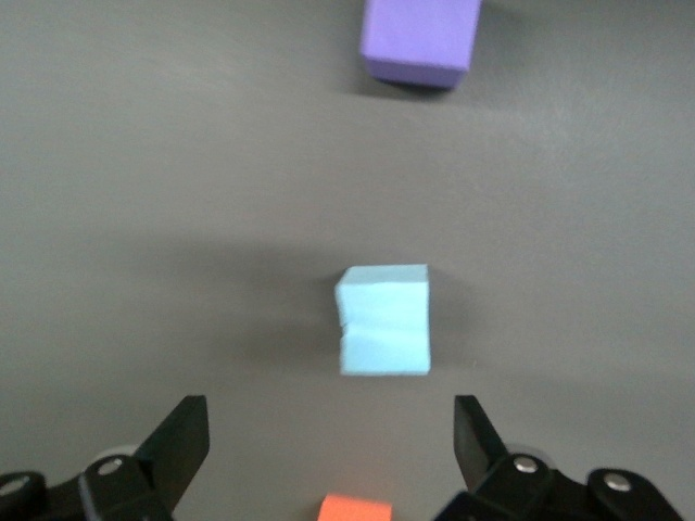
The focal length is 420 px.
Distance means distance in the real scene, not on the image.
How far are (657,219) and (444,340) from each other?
0.574ft

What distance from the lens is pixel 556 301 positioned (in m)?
0.317

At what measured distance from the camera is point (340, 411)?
1.180ft

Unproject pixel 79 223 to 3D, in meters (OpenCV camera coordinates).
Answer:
(-0.231, -0.033, 0.355)

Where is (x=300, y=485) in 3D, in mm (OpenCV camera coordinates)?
(-46, 203, 380)

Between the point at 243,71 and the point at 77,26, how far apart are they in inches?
5.40

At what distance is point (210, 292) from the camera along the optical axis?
0.352 meters

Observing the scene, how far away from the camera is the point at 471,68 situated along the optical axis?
11.50 inches

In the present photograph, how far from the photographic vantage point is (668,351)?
0.313m

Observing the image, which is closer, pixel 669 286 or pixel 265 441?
pixel 669 286

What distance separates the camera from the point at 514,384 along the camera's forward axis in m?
0.334

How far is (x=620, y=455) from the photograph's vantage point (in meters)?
0.334

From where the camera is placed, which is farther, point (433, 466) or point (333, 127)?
point (433, 466)

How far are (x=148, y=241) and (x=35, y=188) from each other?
0.357 feet

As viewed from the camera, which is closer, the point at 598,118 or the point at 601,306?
the point at 598,118

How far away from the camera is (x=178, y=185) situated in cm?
33.7

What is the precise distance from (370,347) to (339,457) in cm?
14.4

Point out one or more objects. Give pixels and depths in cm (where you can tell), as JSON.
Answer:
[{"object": "orange block", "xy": [356, 508]}, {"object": "purple block", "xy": [420, 37], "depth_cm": 24.1}, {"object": "blue block", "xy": [383, 322], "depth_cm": 28.0}]
